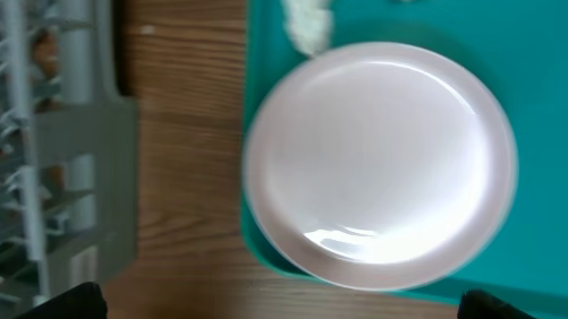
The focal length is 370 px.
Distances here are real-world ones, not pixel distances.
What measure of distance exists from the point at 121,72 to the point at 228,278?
0.660 ft

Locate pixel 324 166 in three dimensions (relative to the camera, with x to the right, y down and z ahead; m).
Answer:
(0.032, 0.006, 0.286)

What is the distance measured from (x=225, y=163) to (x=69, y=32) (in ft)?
0.460

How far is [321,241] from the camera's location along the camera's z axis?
11.85 inches

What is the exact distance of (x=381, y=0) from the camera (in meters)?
0.251

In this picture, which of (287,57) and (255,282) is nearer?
(287,57)

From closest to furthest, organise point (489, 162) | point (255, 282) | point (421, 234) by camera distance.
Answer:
1. point (489, 162)
2. point (421, 234)
3. point (255, 282)

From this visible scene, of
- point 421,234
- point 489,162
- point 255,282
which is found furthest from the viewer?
point 255,282

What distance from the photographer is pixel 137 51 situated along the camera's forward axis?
293 mm

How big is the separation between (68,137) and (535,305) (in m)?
0.368

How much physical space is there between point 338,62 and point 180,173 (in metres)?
0.161

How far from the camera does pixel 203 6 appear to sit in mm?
274

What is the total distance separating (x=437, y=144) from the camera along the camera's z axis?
0.874 ft

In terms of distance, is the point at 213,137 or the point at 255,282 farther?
the point at 255,282

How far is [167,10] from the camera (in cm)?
28.0

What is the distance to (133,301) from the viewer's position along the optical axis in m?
0.366

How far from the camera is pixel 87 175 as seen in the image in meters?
0.263

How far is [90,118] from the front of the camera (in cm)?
25.4

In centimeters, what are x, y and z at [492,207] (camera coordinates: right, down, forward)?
(14.8, 3.4, 25.9)

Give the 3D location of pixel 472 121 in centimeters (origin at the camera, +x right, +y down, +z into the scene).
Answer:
(13.0, -2.6, 25.4)

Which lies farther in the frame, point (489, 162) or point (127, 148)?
point (127, 148)

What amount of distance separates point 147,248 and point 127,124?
0.399 ft

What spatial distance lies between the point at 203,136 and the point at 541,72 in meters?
0.247
